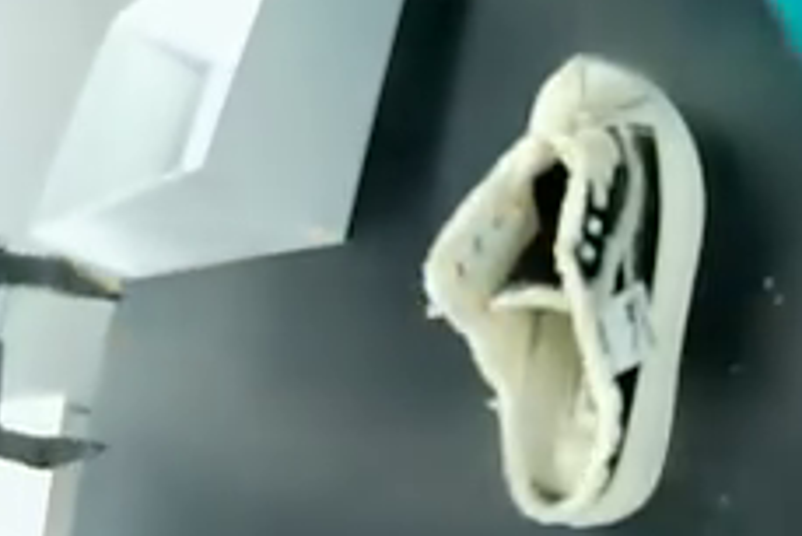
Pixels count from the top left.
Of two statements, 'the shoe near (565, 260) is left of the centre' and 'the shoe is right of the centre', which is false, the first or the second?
the first
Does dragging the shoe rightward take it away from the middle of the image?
yes
